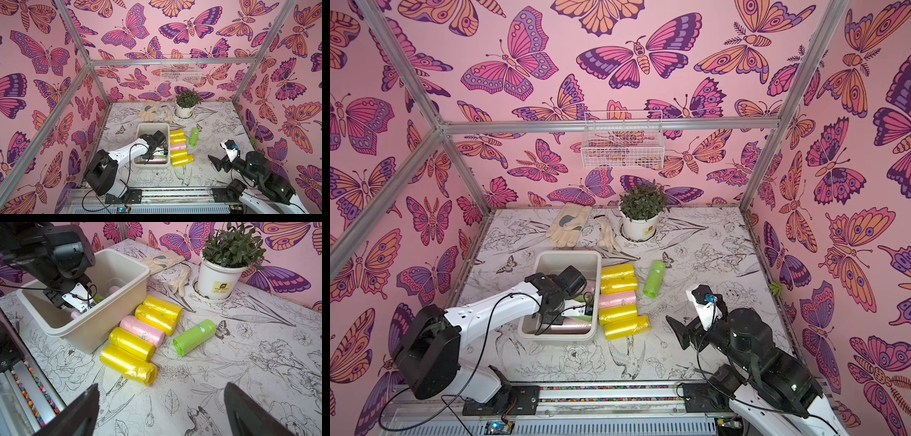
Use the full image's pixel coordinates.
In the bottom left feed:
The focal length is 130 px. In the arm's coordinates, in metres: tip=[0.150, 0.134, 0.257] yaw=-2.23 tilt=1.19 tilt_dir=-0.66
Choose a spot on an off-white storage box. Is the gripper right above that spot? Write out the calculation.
Off-white storage box: pixel (128, 258)
Where the gripper would land: (162, 425)
Gap right in the picture: about -0.111 m
Gap up in the picture: about 0.385 m
Picture right, in the arm's axes = (cos(yaw), sin(yaw)) = (cos(-2.23), sin(-2.23)) = (-0.612, -0.790)
Picture up, in the arm's axes = (-sin(yaw), cos(yaw)) = (0.790, -0.612)
Move = gap right * picture right + gap up * picture up = -0.111 * (-0.612, -0.790) + 0.385 * (0.790, -0.612) = (0.372, -0.148) m
Target = tip + move = (0.150, 0.134) + (0.372, -0.148) = (0.522, -0.014) m
Distance to move = sqrt(0.372^2 + (-0.148)^2) = 0.400 m
Lined up (within 0.02 m)? 0.400 >= 0.02, so no
